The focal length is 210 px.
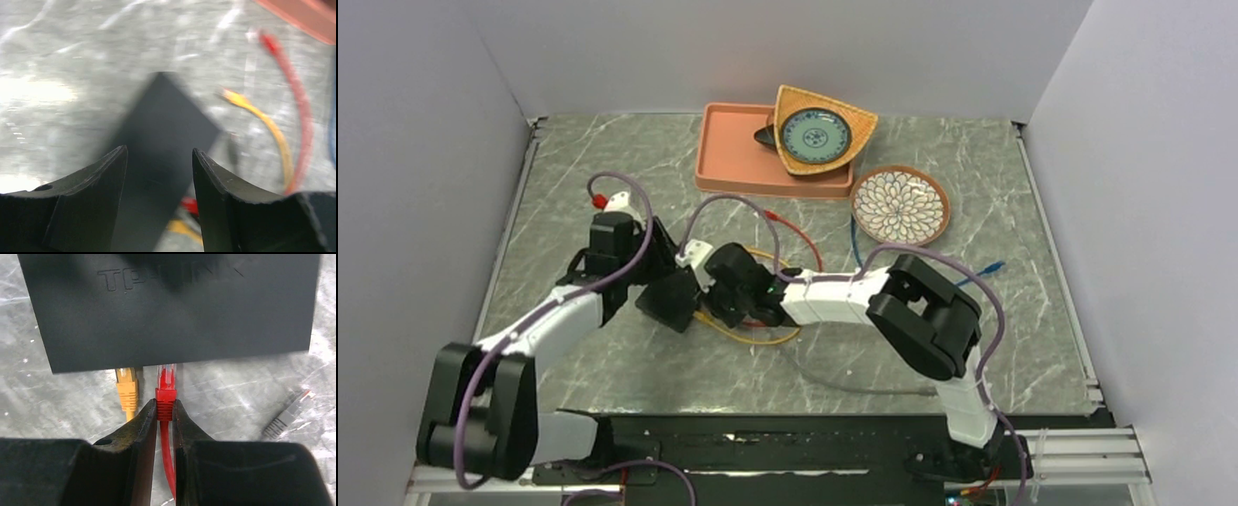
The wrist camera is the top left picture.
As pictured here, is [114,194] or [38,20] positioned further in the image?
[38,20]

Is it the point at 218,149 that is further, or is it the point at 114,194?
the point at 218,149

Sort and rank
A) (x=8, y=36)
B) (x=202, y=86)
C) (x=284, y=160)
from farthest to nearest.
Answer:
1. (x=284, y=160)
2. (x=202, y=86)
3. (x=8, y=36)

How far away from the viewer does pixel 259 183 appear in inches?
11.62

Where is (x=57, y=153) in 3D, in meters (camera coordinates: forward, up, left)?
(0.182, -0.023, 0.098)

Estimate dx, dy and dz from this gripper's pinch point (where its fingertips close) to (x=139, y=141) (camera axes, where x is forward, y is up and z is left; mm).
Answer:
(38, 5, 20)

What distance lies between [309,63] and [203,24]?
210mm

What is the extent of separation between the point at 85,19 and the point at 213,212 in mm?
192

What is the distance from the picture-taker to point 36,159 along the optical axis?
0.575ft

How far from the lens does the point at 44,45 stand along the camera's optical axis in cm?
17.3

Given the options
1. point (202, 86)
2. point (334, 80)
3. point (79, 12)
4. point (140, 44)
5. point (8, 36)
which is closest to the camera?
point (8, 36)

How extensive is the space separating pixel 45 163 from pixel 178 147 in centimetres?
12.2

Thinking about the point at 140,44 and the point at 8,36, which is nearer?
the point at 8,36

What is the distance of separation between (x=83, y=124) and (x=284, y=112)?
28.5cm

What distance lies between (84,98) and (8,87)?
58 mm

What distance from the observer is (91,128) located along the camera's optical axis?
0.634 ft

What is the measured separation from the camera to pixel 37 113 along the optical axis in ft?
0.569

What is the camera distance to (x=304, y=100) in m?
0.331

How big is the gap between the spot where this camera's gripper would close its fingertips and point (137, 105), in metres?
0.056

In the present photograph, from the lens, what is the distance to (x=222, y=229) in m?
0.069

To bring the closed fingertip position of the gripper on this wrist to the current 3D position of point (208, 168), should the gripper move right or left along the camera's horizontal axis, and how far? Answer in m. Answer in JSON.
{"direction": "right", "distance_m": 0.026}

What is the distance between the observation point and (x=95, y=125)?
19.4 cm

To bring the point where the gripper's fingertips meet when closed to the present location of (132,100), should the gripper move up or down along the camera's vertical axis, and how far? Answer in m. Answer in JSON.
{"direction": "up", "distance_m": 0.045}

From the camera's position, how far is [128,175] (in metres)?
0.185

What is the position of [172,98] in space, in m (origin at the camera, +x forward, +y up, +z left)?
(0.199, 0.028, -0.006)

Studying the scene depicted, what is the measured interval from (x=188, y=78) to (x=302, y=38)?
0.223 m

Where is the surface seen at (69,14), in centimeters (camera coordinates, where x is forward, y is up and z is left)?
(18.0, 9.9, 8.6)
